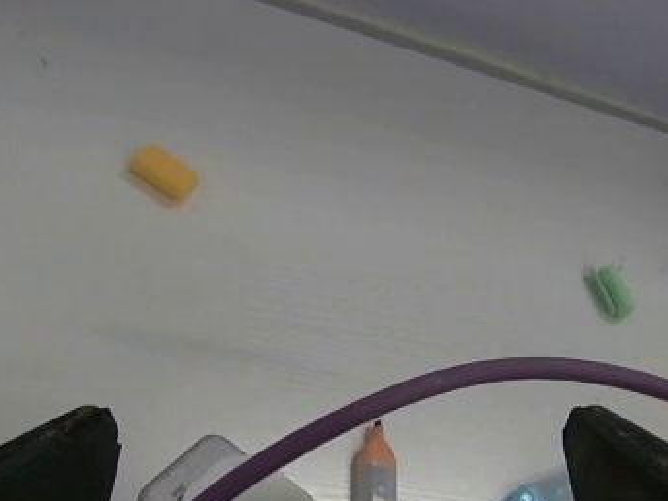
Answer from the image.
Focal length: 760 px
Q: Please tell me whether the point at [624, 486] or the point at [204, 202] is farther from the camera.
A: point at [204, 202]
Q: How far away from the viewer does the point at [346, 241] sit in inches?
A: 21.0
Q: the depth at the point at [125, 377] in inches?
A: 16.6
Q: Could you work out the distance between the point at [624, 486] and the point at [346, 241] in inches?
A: 16.7
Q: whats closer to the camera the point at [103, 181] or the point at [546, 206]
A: point at [103, 181]
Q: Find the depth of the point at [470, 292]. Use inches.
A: 21.4
